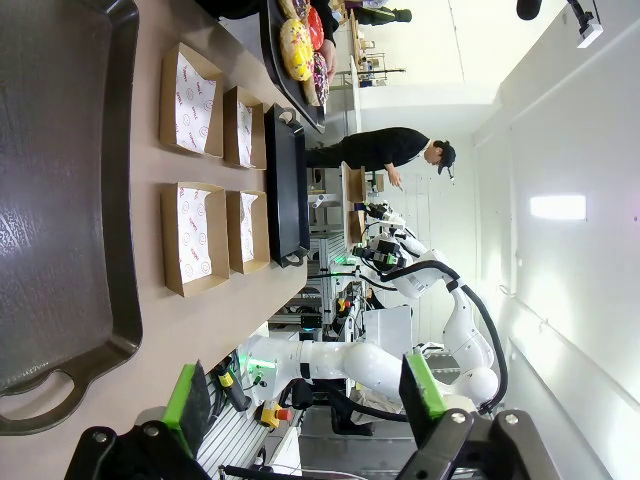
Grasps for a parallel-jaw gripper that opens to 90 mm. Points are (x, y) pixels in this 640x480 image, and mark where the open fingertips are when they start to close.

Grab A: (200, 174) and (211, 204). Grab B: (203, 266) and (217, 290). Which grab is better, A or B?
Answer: B

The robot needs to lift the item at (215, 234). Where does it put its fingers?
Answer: [[208, 257], [213, 293]]

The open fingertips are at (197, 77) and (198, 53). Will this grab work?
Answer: Yes

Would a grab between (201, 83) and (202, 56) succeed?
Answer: Yes

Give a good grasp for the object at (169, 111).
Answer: [[184, 71], [186, 42]]

